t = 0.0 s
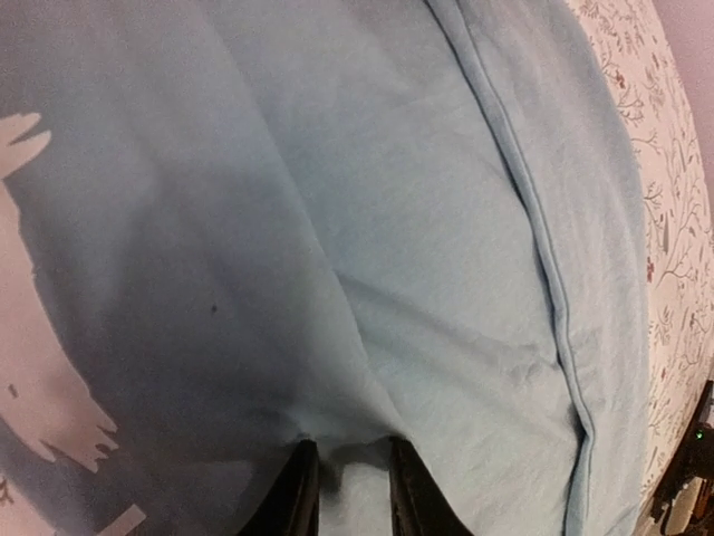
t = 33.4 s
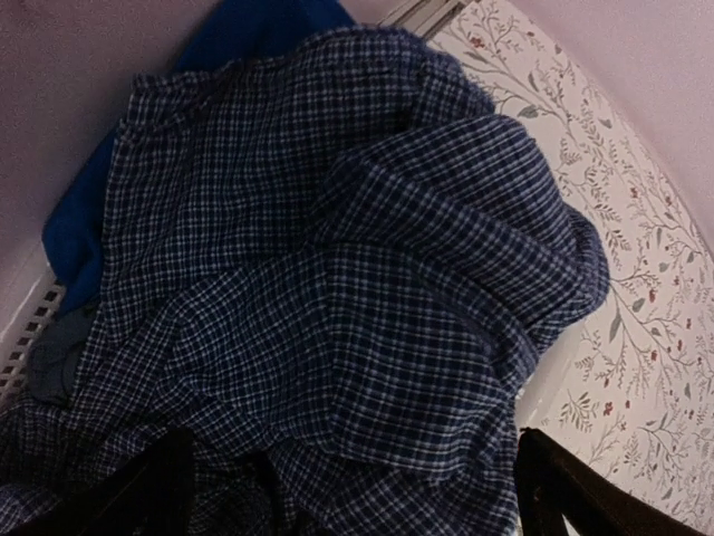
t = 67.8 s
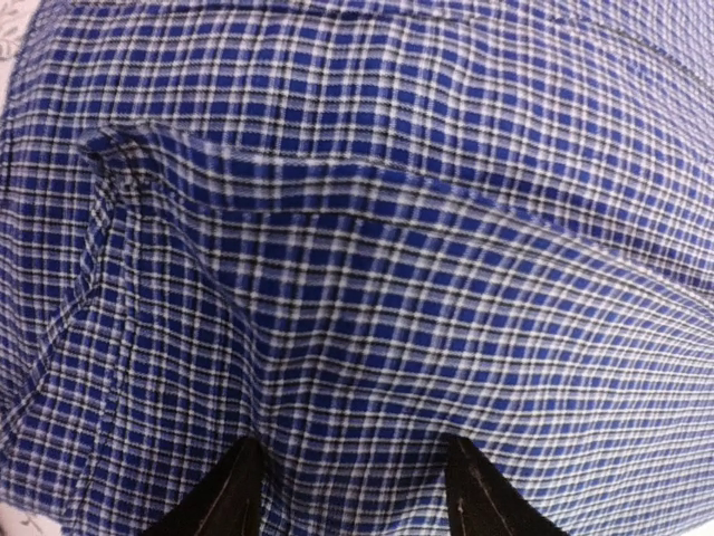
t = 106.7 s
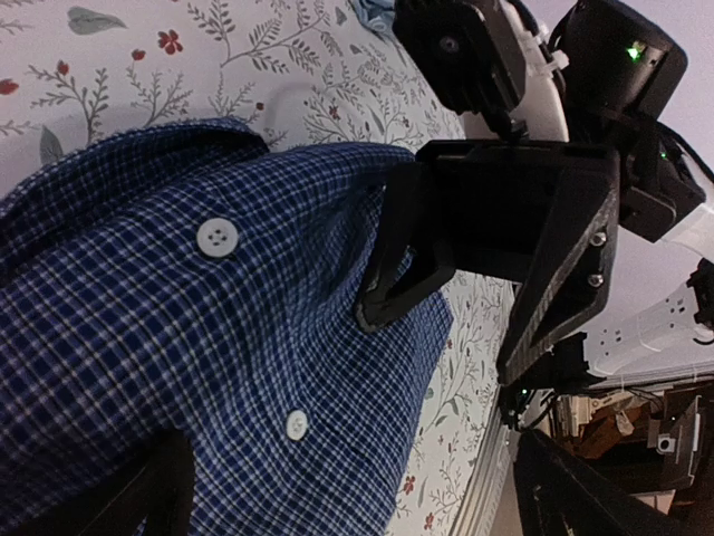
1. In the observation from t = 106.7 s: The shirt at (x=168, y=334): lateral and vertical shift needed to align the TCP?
5 cm left, 3 cm up.
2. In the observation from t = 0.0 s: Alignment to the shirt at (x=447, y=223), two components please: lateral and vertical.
3 cm right, 5 cm up.
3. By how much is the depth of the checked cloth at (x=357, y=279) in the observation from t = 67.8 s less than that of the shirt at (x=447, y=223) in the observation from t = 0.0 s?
3 cm.
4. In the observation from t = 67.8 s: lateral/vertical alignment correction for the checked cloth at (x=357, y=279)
0 cm right, 5 cm up.
